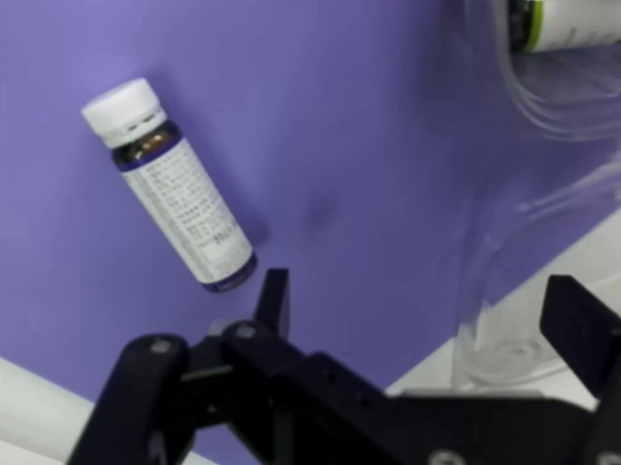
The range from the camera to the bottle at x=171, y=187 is 0.160 m.
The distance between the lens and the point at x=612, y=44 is 0.162 m.
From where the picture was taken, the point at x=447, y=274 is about 0.226 m away.
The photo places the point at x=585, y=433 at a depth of 0.075 m.
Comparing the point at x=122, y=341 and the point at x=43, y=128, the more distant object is the point at x=122, y=341.
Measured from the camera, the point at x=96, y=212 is 0.179 m away.
